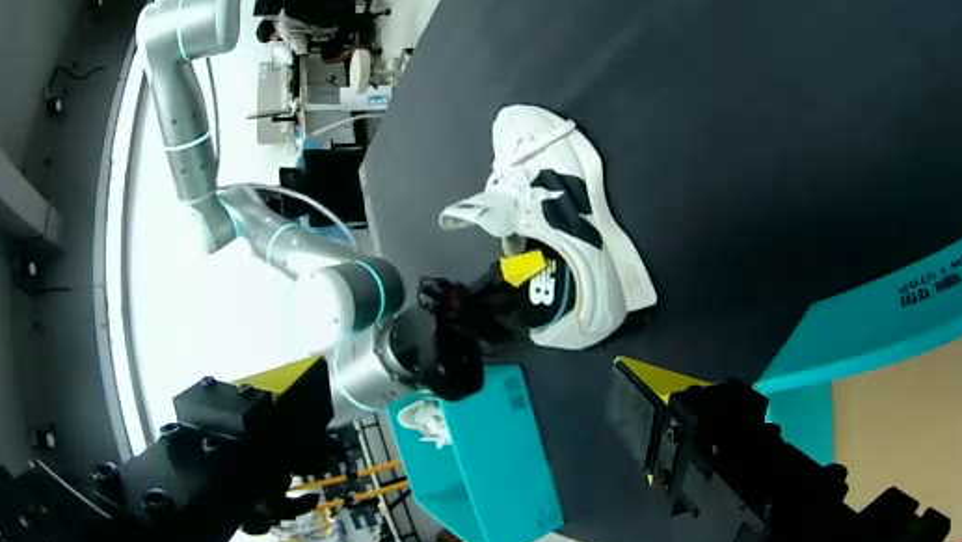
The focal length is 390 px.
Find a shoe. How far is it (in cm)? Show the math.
Pixel: (542, 196)
Edges: (495, 158), (624, 319)
Span in the image = √((624 − 495)² + (319 − 158)²) = 206 px
Physical span ≈ 20.5 cm
Depth = focal length × physical span / span in the image = 390 × 20.5 / 206 = 38.8 cm
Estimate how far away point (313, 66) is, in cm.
324.8
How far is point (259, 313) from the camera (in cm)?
285.9
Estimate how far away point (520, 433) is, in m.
0.518
